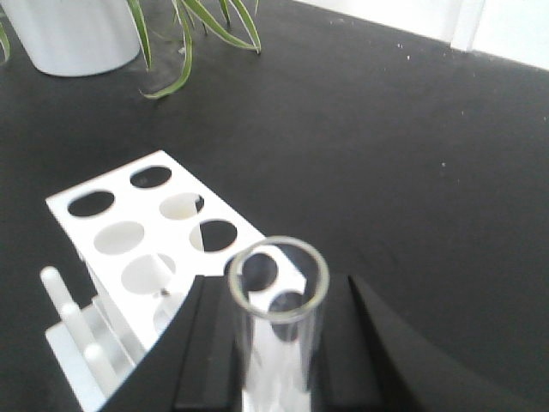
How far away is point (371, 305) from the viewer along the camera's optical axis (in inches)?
3.80

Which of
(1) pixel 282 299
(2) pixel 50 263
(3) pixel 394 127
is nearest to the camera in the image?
(1) pixel 282 299

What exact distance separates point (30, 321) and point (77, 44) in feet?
1.191

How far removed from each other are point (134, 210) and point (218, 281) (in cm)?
12.1

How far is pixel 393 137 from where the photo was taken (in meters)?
0.439

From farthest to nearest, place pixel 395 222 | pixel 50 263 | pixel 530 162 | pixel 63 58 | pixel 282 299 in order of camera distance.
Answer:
pixel 63 58 → pixel 530 162 → pixel 395 222 → pixel 50 263 → pixel 282 299

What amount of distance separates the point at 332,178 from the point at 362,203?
0.042 metres

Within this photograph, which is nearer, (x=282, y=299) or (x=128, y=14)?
(x=282, y=299)

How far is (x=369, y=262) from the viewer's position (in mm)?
313

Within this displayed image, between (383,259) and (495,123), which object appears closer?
(383,259)

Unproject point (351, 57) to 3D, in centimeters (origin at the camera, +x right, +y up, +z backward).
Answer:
(10.7, 18.9, -59.6)

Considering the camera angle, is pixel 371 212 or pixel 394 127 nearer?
pixel 371 212

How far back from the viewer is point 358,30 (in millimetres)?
673

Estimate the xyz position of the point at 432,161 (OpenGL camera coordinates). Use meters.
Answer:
(0.151, 0.029, -0.407)

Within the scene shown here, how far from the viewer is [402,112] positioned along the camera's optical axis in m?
0.480

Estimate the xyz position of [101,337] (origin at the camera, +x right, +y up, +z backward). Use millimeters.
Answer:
(-102, -86, -252)

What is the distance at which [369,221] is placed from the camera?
0.345m

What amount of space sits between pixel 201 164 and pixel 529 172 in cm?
30.5

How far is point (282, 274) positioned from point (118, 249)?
0.130m

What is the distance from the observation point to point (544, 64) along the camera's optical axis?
554 mm

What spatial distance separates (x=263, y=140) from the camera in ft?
1.432

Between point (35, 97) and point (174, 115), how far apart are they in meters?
0.174

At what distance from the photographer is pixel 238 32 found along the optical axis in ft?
2.139
